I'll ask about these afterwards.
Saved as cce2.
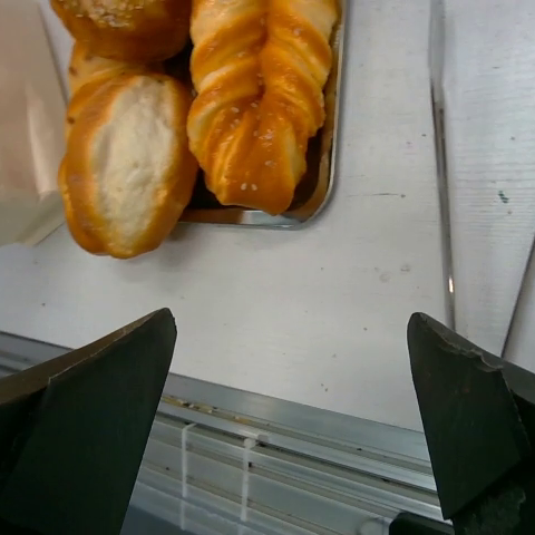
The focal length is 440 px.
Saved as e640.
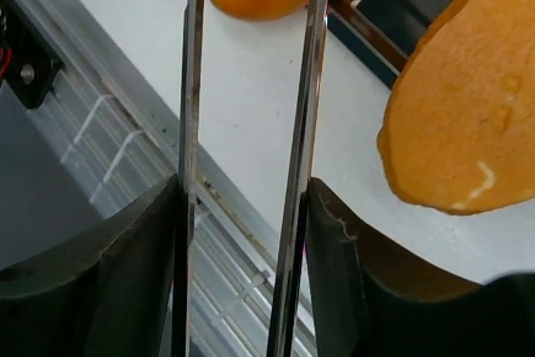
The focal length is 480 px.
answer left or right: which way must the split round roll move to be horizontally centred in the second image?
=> Left
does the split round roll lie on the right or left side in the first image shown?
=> Left
